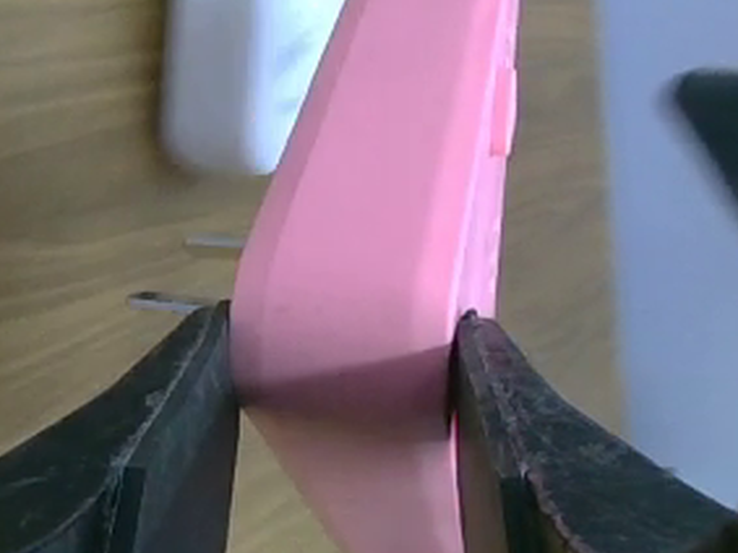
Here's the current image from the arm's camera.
[request] From this vantage point, how far off is point (488,84)? Report lengths in cm.
[reply] ~17.0 centimeters
[request] How far does point (363,63) lie from the point of view of this shot? Report lengths in cm.
[reply] ~17.0 centimeters
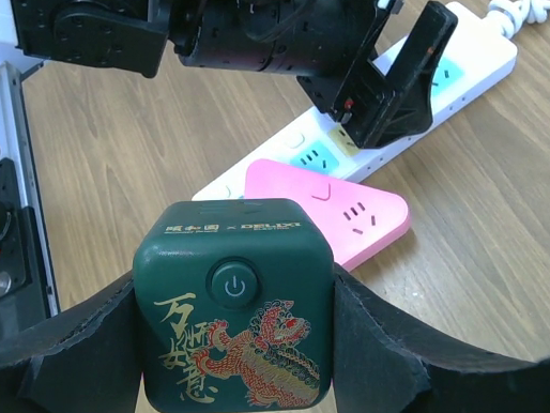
[request] From this vantage point, how far off is point (490,363)? Report lengths in cm.
[reply] ~6.3 centimeters
[request] How far does point (400,16) lie from the point of view of this shot? Report lengths in cm.
[reply] ~43.0 centimeters
